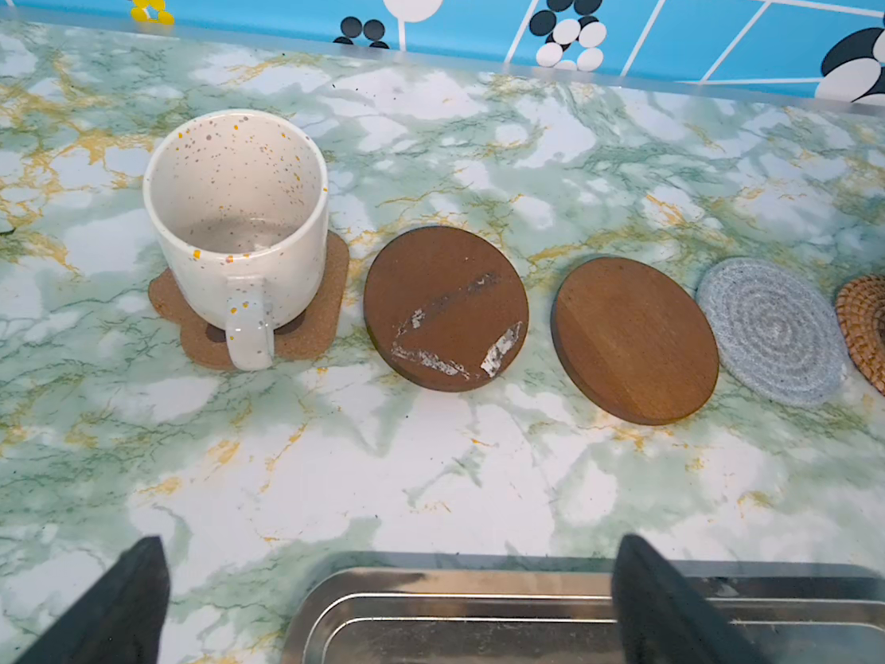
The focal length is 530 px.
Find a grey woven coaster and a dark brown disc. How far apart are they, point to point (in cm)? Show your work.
Grey woven coaster: at (770, 315), depth ≈ 37.9 cm
Dark brown disc: at (446, 305), depth ≈ 34.8 cm
Offset across the image ≈ 23.1 cm
Depth offset = 37.9 - 34.8 = 3.1 cm
Distance = √(offset across the image² + depth offset²) = √(23.1² + 3.1²) = 23.3 cm
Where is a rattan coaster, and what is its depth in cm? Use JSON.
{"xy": [871, 295], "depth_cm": 40.1}
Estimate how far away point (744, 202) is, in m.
0.441
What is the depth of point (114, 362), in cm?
31.6
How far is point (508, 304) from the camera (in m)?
0.354
